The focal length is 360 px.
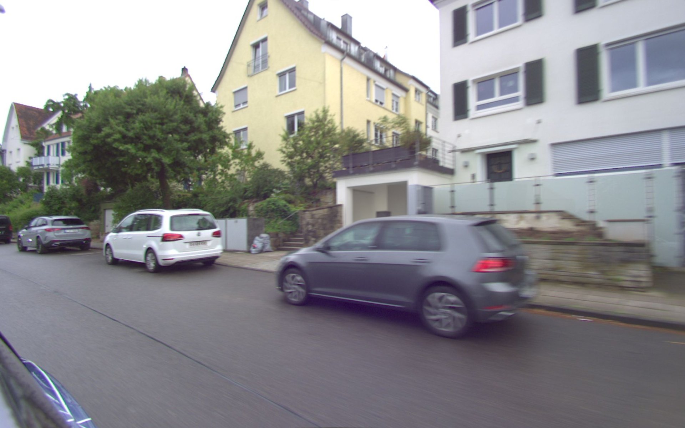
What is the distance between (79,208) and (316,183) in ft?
74.7

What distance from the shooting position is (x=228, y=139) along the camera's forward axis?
20.8 meters

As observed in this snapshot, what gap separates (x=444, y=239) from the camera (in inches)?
171

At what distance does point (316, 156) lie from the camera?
16738 millimetres

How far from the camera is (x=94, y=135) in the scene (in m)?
16.6

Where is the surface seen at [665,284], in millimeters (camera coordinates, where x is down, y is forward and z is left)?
(1217, 6236, -5757)

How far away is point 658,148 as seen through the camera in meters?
10.2

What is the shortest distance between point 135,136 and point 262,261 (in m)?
10.8

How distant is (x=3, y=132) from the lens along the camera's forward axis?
46.8 meters

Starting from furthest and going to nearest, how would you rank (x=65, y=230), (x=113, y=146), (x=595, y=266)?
(x=113, y=146) → (x=65, y=230) → (x=595, y=266)

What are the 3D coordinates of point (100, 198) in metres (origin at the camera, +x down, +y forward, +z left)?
(-1.14, 29.51, 19.63)

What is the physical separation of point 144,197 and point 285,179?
9.91 meters

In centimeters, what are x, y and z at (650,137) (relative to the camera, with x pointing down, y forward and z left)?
(-213, 1030, -906)

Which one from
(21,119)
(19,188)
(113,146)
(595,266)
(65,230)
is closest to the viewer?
(595,266)

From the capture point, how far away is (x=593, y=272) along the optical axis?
647 centimetres

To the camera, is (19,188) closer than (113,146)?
No

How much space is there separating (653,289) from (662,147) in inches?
259

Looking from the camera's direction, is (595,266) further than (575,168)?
No

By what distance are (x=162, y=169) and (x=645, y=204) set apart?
2087 cm

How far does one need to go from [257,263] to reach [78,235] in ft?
36.2

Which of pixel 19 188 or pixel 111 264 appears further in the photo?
pixel 19 188

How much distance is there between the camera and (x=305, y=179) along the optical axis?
2093 cm

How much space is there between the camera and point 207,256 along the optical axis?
9.93 meters
